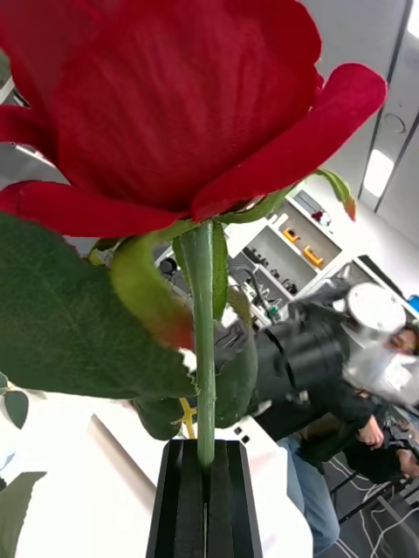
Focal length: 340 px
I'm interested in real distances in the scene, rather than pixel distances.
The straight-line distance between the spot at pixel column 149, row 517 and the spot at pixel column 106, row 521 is 0.3 feet.
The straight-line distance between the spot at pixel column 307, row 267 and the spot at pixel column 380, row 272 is 3.0 feet.
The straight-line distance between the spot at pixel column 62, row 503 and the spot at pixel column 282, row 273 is 13.9 feet.
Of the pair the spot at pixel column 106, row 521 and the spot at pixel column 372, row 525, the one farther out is the spot at pixel column 372, row 525.
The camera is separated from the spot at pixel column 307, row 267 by 14.7 feet.
